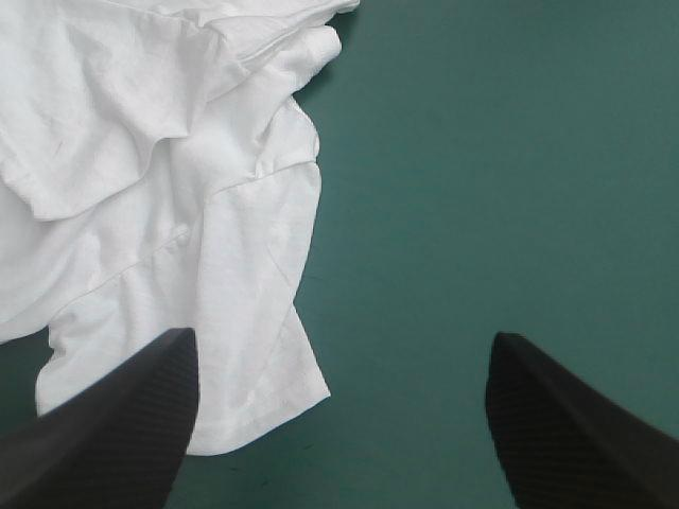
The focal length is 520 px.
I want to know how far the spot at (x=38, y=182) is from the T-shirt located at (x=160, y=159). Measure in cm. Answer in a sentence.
Measured in 3D, the distance from the spot at (x=38, y=182) to the T-shirt located at (x=160, y=159) is 7.6 centimetres.

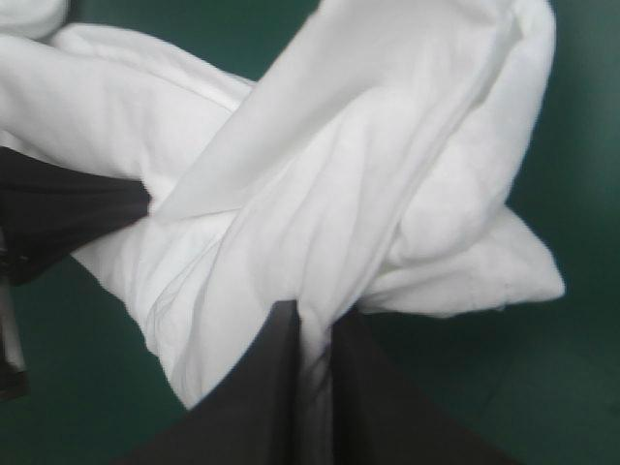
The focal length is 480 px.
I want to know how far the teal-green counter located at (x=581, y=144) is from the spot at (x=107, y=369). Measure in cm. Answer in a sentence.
Measured in 3D, the distance from the teal-green counter located at (x=581, y=144) to the spot at (x=107, y=369) is 29.4 centimetres.

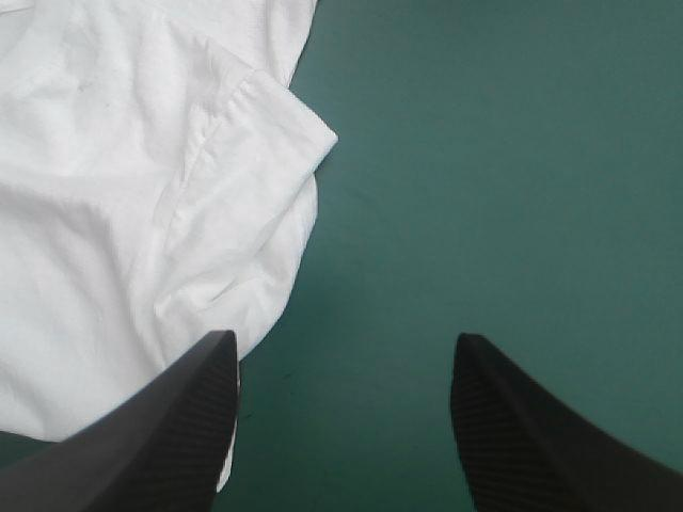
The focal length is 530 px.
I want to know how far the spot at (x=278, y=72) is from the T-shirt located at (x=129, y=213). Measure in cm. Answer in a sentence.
Measured in 3D, the distance from the spot at (x=278, y=72) to the T-shirt located at (x=129, y=213) is 11.9 centimetres.

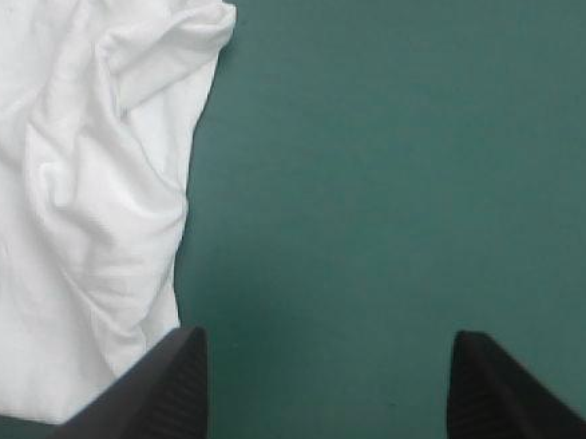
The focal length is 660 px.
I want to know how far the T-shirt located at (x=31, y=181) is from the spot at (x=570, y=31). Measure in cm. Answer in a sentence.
Measured in 3D, the distance from the T-shirt located at (x=31, y=181) to the spot at (x=570, y=31) is 29.4 centimetres.

